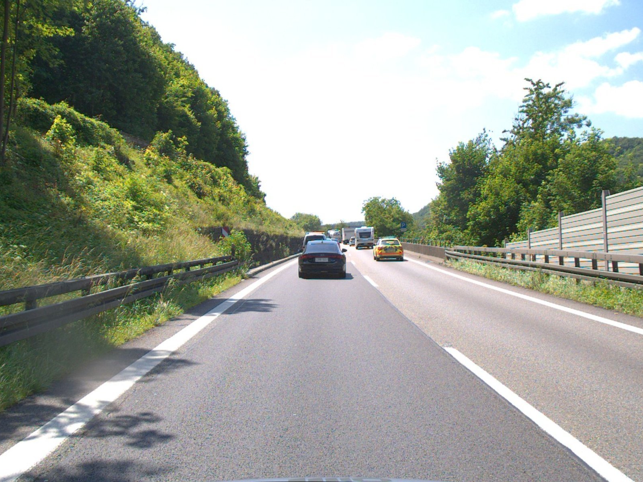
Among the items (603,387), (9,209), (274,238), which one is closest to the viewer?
(603,387)

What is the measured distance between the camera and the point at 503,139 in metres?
53.4

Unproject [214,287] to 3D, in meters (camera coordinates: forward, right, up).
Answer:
(18.87, -3.11, -1.29)

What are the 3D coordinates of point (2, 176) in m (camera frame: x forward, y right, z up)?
(18.30, -9.11, 1.76)

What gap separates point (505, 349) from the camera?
30.1ft

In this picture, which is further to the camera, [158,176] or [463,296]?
[158,176]

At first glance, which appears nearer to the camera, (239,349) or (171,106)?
(239,349)

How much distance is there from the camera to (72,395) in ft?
20.7

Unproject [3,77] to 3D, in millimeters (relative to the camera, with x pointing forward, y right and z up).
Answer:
(19993, -9950, 4877)

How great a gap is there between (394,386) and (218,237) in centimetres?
2119

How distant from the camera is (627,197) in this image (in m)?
18.8

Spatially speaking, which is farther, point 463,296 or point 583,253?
point 583,253

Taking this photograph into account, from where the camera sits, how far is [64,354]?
7.20 metres

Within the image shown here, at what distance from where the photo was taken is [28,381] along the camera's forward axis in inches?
249

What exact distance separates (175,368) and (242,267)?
17309 mm

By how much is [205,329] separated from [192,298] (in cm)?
432

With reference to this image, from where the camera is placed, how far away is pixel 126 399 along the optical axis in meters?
6.23

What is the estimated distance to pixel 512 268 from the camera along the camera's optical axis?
24172 millimetres

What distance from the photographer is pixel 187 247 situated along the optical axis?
66.9ft

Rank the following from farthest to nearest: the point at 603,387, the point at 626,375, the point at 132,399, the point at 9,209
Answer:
the point at 9,209, the point at 626,375, the point at 603,387, the point at 132,399

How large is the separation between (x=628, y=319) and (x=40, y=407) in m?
11.0

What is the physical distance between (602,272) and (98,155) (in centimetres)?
1850

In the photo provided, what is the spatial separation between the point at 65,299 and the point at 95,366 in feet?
8.45
